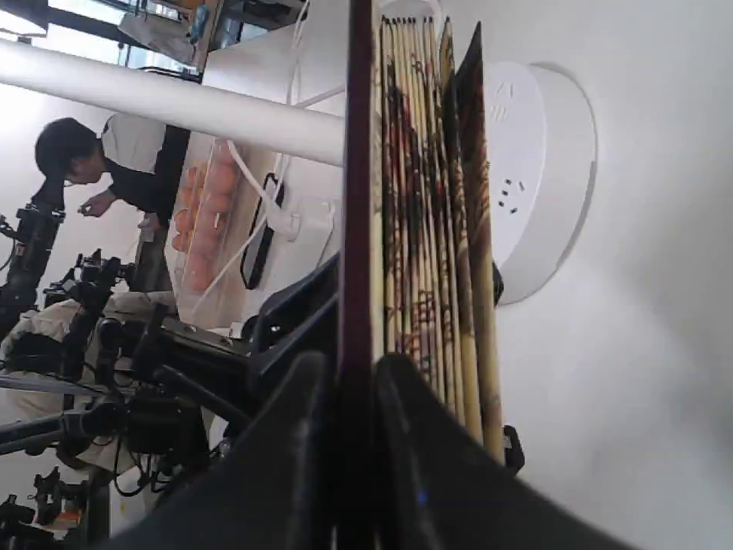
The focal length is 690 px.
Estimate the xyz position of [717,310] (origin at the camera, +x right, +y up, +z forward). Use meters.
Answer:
(0.143, -0.014, 0.288)

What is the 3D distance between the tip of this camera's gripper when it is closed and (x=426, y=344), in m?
0.026

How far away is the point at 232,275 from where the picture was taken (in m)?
1.214

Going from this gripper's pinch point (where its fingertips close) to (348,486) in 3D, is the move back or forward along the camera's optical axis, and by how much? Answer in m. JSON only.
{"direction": "back", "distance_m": 0.021}

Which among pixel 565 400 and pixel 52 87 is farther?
pixel 565 400

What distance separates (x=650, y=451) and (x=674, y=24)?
0.653ft

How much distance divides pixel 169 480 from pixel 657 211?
1.379m

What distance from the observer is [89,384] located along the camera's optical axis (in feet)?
6.116

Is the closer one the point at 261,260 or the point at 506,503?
the point at 506,503

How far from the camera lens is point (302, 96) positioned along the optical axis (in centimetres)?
98.0

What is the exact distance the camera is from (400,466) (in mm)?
86

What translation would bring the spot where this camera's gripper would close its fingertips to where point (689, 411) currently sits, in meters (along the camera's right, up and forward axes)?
(0.135, -0.033, 0.172)

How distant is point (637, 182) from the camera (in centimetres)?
34.1

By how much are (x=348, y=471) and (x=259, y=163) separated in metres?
1.118

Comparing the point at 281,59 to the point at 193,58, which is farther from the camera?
the point at 193,58

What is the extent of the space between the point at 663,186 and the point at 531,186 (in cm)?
6.5

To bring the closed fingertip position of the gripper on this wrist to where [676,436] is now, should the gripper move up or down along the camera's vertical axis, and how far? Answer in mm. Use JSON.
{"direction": "down", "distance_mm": 44}

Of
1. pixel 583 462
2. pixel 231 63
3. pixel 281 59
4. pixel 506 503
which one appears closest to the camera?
pixel 506 503

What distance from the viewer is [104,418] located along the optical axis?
1.329m

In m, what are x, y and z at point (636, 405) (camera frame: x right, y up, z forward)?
(0.122, -0.058, 0.321)

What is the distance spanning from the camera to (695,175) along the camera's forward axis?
0.308 metres

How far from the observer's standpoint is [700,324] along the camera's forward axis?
29.5cm

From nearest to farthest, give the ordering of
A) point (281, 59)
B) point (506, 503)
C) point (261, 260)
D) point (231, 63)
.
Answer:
point (506, 503) → point (261, 260) → point (281, 59) → point (231, 63)

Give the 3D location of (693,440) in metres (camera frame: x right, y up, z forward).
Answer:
(0.132, -0.067, 0.290)

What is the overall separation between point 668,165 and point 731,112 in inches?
1.43

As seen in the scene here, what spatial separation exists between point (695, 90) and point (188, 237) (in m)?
1.402

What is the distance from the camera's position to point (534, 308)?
0.400 m
